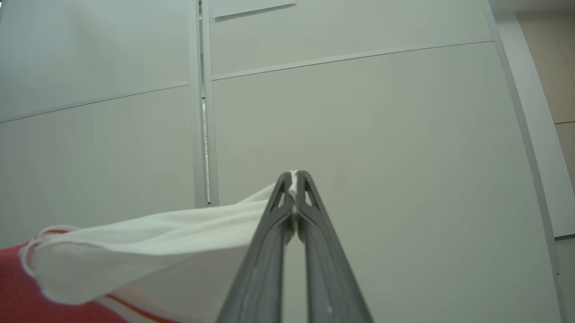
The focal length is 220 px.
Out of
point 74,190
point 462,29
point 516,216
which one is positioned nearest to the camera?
point 516,216

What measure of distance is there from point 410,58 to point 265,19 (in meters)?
0.509

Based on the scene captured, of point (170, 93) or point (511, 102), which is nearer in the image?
point (511, 102)

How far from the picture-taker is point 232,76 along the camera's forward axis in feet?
2.546

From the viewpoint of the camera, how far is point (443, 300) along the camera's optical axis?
555 millimetres

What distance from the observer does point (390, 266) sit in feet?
1.966

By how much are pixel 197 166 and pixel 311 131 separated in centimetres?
39.2

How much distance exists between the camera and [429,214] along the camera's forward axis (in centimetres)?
59.7

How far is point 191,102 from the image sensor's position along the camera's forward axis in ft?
2.533

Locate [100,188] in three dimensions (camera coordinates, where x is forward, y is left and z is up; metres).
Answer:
(0.764, 0.655, -0.098)

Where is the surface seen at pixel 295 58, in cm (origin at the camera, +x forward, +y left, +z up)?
(74.8, -3.1, 34.7)

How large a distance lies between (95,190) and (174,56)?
0.559m

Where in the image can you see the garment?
(135, 242)

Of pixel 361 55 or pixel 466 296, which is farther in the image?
pixel 361 55

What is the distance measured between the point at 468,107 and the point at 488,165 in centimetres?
17.0

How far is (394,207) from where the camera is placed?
0.617 m

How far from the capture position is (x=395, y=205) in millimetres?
618

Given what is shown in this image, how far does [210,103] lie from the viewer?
767 mm
